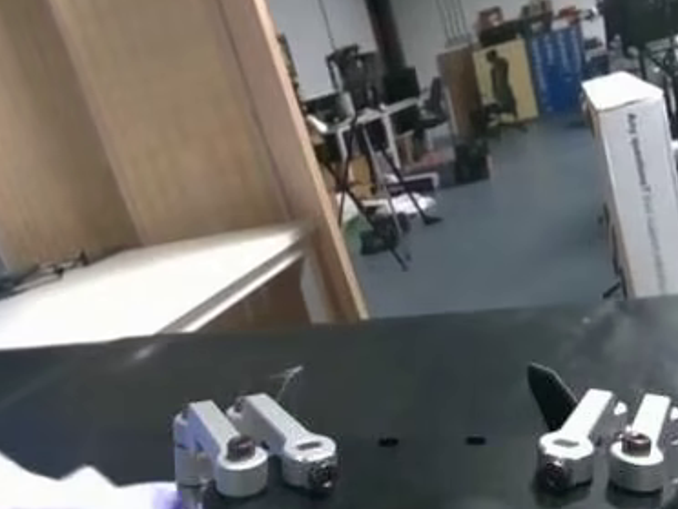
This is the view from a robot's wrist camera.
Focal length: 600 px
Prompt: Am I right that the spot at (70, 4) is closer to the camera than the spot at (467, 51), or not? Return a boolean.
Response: true

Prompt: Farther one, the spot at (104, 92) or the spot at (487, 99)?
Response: The more distant is the spot at (487, 99).

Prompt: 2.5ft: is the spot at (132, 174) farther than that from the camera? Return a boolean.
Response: true

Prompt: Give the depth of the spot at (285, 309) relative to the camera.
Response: Estimated at 4.7ft.

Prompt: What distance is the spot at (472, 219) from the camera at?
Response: It's about 13.1ft away.

